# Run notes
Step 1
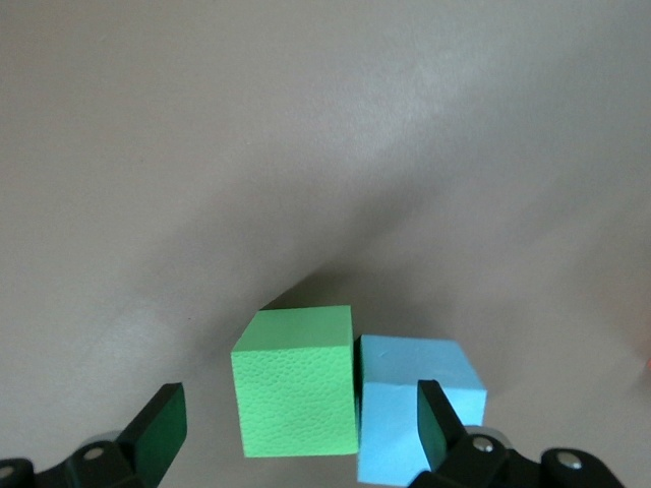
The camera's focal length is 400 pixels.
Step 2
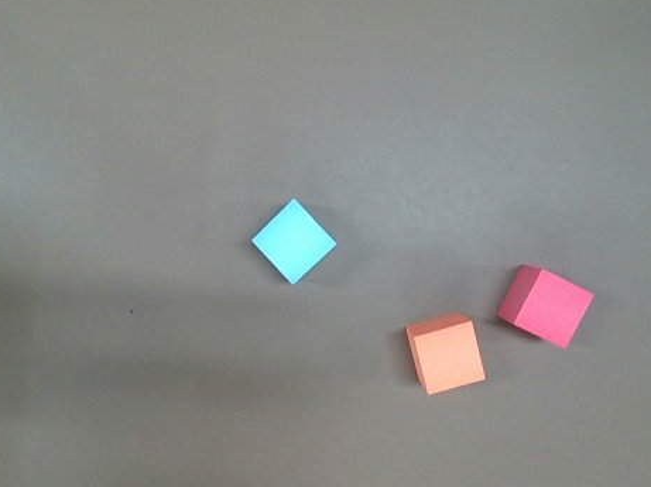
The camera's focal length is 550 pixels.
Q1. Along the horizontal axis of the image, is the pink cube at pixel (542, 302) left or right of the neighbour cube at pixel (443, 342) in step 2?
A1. Right.

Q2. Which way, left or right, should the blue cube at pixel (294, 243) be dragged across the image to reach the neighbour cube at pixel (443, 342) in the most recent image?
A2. Right.

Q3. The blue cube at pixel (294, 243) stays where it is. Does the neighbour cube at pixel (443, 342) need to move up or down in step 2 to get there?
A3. Up.

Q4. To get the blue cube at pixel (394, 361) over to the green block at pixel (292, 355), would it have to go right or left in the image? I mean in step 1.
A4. Left.

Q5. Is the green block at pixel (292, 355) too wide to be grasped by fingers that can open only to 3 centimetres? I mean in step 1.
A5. Yep.

